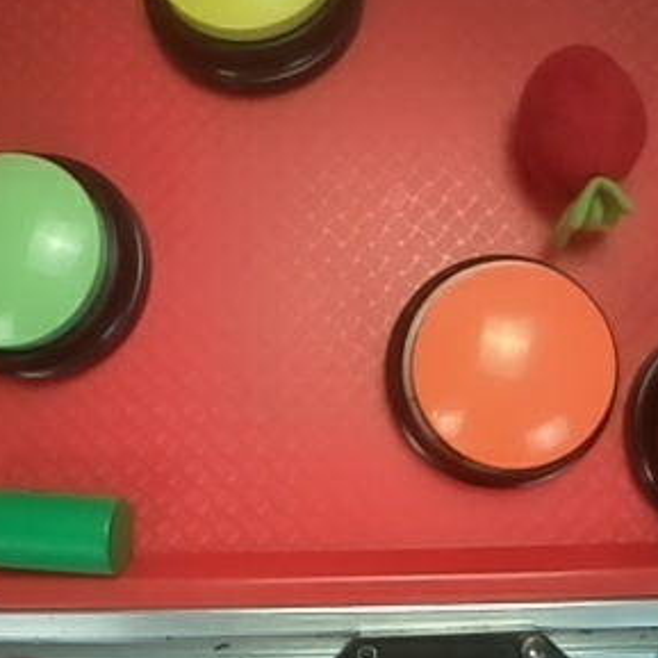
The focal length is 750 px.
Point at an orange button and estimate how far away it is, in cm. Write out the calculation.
Position in the image: (508, 363)
Edges: (508, 258), (508, 474)
Apparent size = 474 - 258 = 216 px
Real size ≈ 7.6 cm
Depth = focal length * real size / apparent size = 750 * 7.6 / 216 = 26.4 cm
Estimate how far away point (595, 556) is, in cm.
28.5
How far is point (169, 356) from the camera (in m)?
0.29
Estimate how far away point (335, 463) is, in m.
0.29
